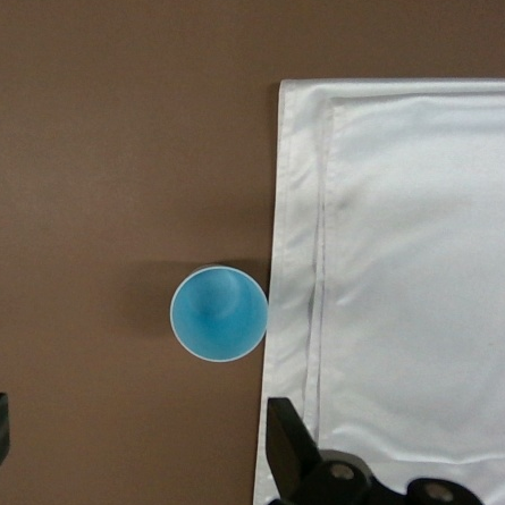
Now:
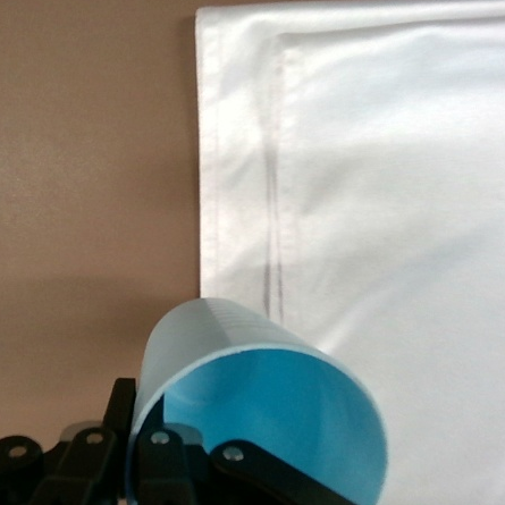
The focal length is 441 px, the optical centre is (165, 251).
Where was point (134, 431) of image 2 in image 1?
on the gripper
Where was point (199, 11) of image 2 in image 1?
[282, 82]
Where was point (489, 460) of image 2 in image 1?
[459, 380]
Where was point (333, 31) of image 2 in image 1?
[363, 96]
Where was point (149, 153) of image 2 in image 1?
[246, 165]
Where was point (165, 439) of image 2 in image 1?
on the gripper
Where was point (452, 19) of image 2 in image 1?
[437, 93]
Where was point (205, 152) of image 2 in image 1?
[281, 166]
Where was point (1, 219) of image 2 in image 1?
[151, 201]
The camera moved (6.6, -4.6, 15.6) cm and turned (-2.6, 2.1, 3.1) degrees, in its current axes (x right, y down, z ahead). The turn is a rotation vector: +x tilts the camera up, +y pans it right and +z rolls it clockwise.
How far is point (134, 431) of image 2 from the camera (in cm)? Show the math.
In image 1: it moves with the camera, so can't triangulate
Depth by eye: about 12.4 cm
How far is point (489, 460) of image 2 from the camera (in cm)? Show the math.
In image 1: (459, 380)
Lens distortion: small
Without the rotation = (459, 380) rotated by (2.6, -2.1, -3.1) degrees = (439, 341)
Parallax in y = 341 - 460 = -119 px
Pixels from centre = 341 - 251 = 90 px
Depth = (focal length * move down - pixels from centre * move ahead) / parallax = (441 * (-4.6) - 90 * 15.6) / (-119) = (-2028.6 - 1404) / (-119) = -3432.6 / (-119) = 28.8 cm
